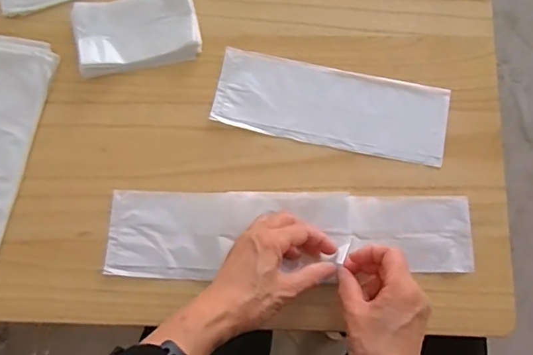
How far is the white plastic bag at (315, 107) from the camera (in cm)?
53.8
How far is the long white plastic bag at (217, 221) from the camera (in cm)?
49.0
